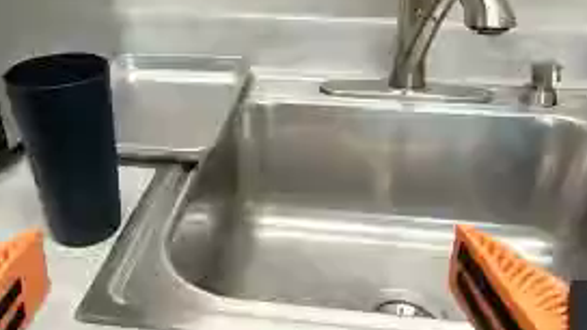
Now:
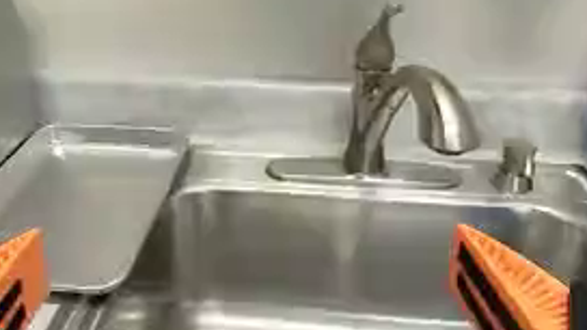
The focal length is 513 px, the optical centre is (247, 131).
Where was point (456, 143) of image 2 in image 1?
[497, 23]
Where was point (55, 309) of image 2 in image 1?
[153, 172]
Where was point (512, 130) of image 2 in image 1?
[539, 57]
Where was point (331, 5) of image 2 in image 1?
out of view
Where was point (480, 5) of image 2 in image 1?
out of view
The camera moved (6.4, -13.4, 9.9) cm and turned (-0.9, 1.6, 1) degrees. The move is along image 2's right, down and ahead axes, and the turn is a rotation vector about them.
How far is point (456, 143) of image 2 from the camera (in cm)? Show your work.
In image 1: (497, 23)
Lens distortion: small
With the camera's turn undone = (497, 23) rotated by (0.9, -1.6, -1) degrees = (478, 12)
Shift in y = 12 − 143 = -131 px
Pixels from centre = 12 − 131 = -119 px
Depth = (focal length × move down − pixels from centre × move ahead) / shift = (513 × (-13.4) − (-119) × 9.9) / (-131) = (-6874.2 − (-1178.1)) / (-131) = -5696.1 / (-131) = 43.5 cm
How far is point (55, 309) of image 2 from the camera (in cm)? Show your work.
In image 1: (153, 172)
Lens distortion: small
With the camera's turn undone = (153, 172) rotated by (0.9, -1.6, -1) degrees = (139, 166)
Shift in y = 166 − 309 = -143 px
Pixels from centre = 166 − 131 = 35 px
Depth = (focal length × move down − pixels from centre × move ahead) / shift = (513 × (-13.4) − 35 × 9.9) / (-143) = (-6874.2 − 346.5) / (-143) = -7220.7 / (-143) = 50.5 cm
